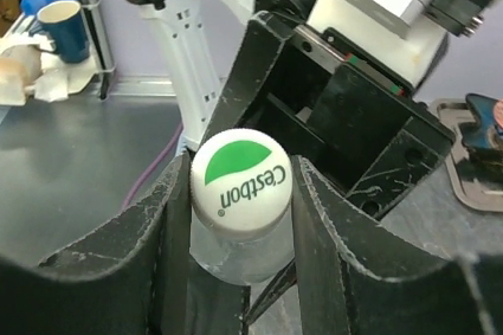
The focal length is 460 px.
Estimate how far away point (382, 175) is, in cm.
20.3
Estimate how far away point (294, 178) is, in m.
0.135
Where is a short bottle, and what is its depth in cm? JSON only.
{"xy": [243, 238], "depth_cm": 13.2}
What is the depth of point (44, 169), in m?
0.762
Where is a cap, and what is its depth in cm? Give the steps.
Pixel: (240, 169)
Edges: (241, 129), (241, 239)
Apparent span = 239 - 129 = 110 px
True span ≈ 3.1 cm
Depth = focal length * true span / apparent span = 460 * 3.1 / 110 = 13.0 cm
